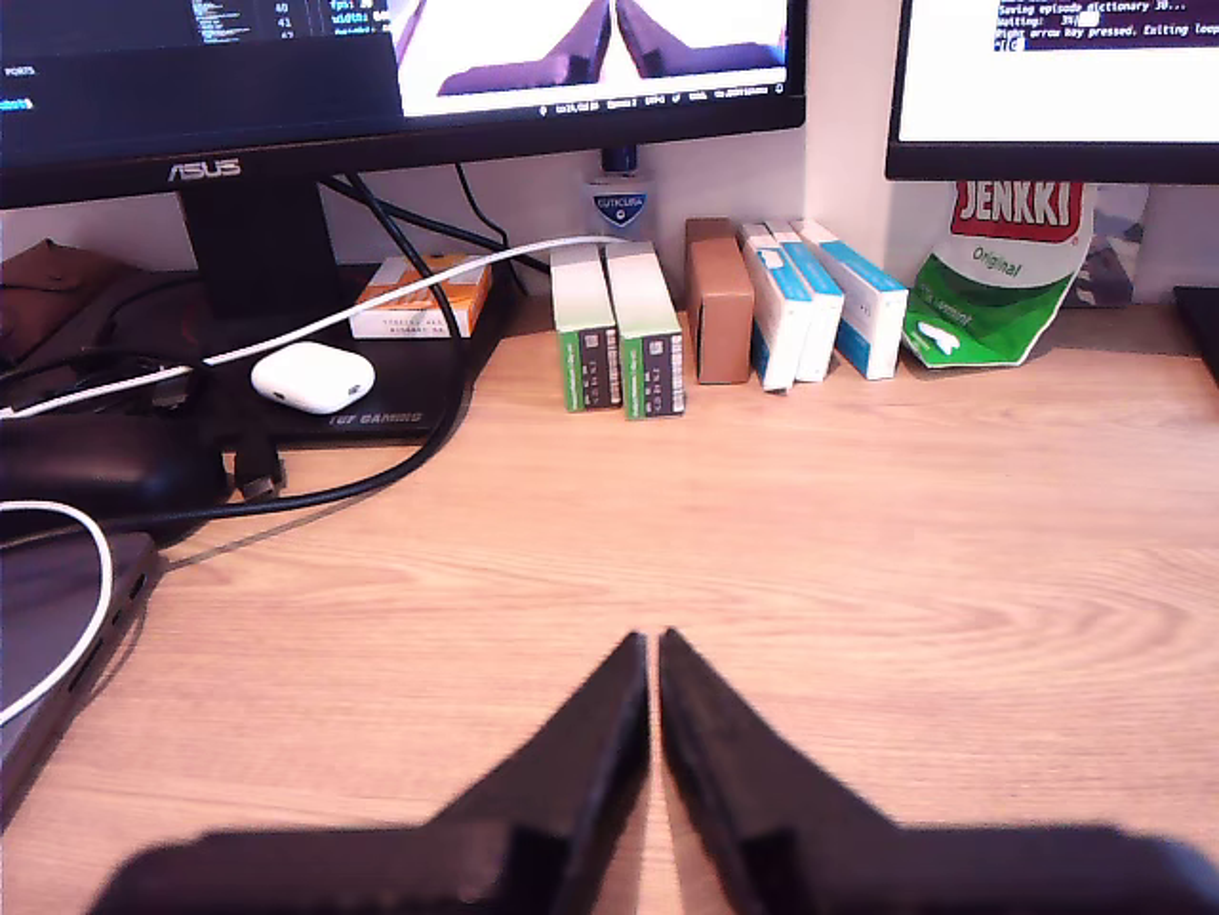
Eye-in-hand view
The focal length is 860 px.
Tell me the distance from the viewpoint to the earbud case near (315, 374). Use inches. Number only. 17.5
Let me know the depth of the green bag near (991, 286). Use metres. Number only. 0.524
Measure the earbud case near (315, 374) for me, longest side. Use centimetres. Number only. 6.1
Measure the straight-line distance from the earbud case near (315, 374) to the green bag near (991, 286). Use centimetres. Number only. 39.3
